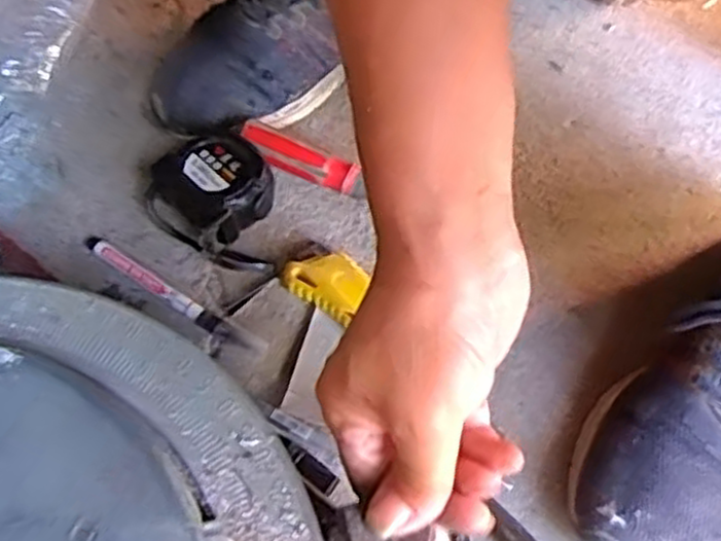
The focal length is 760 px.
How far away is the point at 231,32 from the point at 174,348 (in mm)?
266

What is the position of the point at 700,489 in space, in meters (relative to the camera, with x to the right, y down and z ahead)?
(0.169, 0.109, 0.375)

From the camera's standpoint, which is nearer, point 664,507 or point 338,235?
point 664,507

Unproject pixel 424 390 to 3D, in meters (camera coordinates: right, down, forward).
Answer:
(0.024, 0.046, 0.291)

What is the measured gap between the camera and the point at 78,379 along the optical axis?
0.347 metres

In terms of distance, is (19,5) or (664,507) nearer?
(664,507)

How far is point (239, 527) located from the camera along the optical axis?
0.330m

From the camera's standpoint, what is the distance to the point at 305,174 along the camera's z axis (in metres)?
0.523

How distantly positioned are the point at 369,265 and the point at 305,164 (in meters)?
0.085

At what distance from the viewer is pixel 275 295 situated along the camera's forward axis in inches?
19.31

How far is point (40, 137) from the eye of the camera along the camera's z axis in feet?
1.826

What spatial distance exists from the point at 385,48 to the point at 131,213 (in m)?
0.289

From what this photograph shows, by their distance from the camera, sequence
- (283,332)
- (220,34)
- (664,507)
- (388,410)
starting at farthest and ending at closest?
1. (220,34)
2. (283,332)
3. (664,507)
4. (388,410)

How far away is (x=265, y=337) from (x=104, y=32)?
12.23 inches

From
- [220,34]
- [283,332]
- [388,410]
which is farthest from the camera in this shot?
[220,34]

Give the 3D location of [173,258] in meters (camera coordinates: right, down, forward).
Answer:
(-0.122, -0.008, 0.501)

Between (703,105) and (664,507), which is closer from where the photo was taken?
(664,507)

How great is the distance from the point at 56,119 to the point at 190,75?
4.44 inches

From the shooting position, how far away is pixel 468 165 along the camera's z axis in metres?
0.296

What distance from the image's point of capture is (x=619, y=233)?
51.8cm

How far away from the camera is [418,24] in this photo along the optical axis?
286 millimetres

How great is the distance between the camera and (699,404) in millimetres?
382

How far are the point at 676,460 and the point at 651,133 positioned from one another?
280 mm
